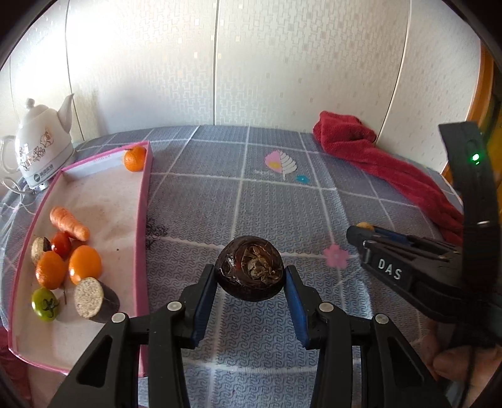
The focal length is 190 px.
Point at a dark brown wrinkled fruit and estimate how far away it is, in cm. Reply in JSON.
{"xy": [250, 268], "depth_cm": 10.8}
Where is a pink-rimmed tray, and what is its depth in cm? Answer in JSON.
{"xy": [105, 196], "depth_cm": 20.6}
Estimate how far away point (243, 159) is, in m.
0.277
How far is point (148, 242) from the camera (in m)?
0.171
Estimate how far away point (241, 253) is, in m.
0.114
